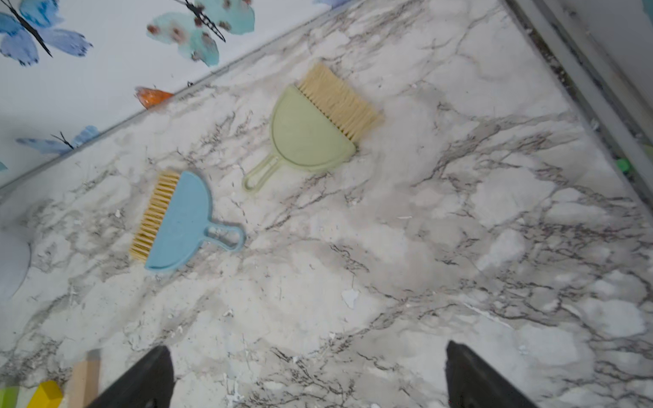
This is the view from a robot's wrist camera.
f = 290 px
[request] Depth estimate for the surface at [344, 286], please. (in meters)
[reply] 0.262 m
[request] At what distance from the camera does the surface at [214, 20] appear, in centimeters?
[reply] 36.8 cm
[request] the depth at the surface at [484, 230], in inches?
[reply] 9.6 in
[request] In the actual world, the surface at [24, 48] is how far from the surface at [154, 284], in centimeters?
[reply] 33.7 cm
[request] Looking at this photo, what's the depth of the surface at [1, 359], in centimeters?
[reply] 35.9 cm
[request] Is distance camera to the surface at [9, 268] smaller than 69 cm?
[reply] Yes
